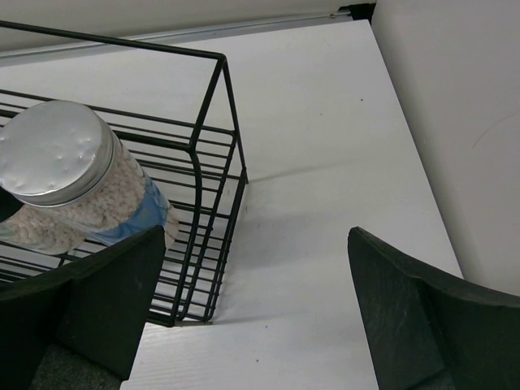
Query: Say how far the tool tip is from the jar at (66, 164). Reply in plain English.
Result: Straight-line range from the fingertips to the jar at (66, 164): 99 millimetres.
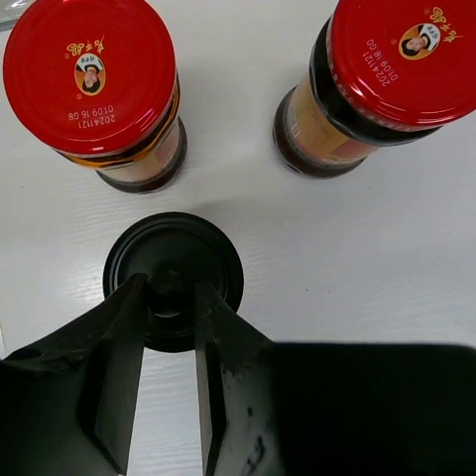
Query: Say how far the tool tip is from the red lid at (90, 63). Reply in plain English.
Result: Straight-line range from the fingertips to the red lid at (90, 63): 87 millimetres.
